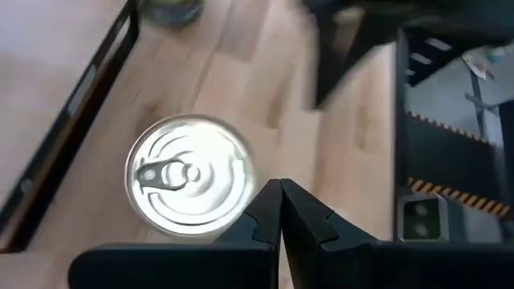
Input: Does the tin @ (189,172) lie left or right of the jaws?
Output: left
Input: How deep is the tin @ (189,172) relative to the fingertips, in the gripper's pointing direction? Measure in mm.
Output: 71
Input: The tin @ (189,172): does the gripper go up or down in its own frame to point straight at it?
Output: down
